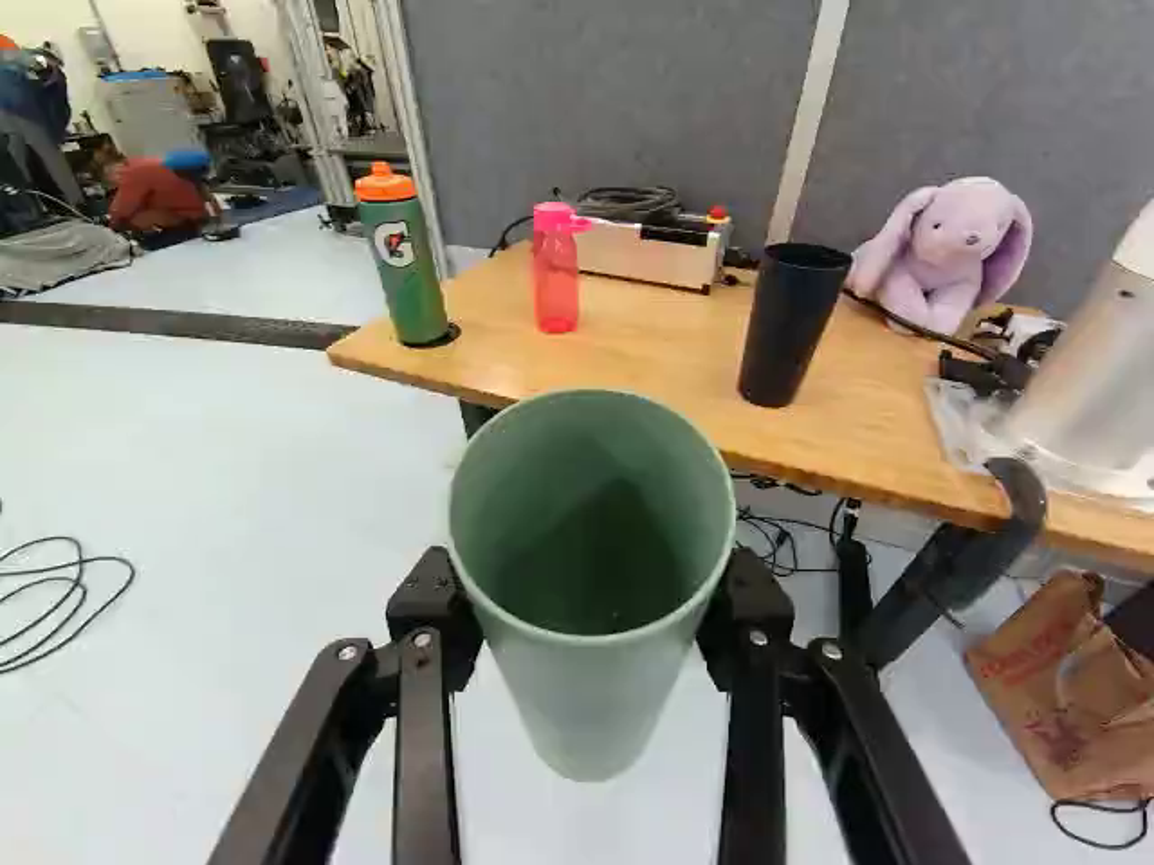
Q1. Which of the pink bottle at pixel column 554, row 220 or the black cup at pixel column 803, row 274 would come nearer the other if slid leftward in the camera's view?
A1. the black cup

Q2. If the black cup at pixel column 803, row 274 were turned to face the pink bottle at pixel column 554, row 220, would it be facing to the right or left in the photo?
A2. left

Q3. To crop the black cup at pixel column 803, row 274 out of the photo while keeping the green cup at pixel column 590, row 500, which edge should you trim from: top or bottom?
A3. top

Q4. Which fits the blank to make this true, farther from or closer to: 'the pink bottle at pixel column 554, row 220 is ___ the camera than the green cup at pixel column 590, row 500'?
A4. farther from

